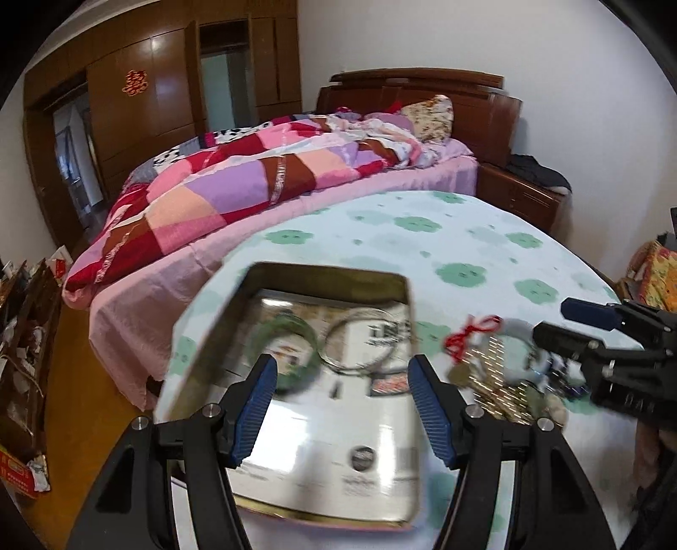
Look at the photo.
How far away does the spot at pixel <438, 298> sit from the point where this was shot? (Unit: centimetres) 26.3 cm
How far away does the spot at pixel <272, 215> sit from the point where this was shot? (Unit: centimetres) 75.6 cm
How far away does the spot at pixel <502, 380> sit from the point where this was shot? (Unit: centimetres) 16.7 cm
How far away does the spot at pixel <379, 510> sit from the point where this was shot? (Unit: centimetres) 11.7 cm
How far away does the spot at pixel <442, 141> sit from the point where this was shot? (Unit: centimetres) 126.5 cm
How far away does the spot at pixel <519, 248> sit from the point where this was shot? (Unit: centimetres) 32.3 cm
